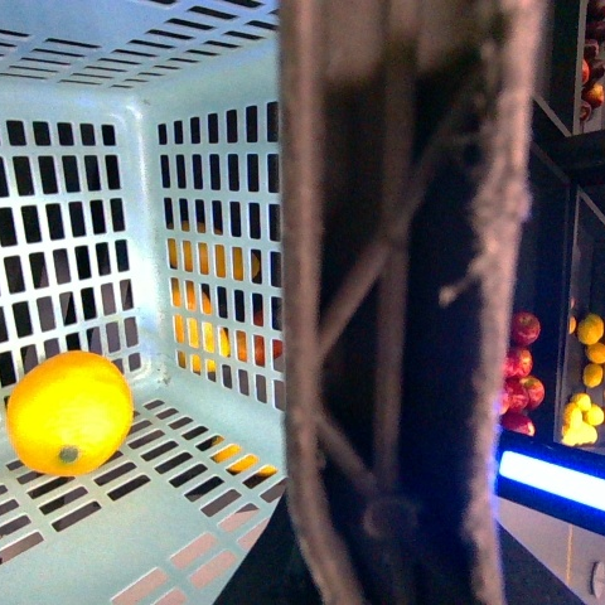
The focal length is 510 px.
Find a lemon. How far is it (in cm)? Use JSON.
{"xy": [69, 411], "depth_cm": 26.3}
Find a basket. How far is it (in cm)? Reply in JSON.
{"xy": [61, 189], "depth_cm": 29.1}
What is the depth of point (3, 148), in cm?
26.5
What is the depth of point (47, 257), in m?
0.295
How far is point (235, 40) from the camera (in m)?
0.212
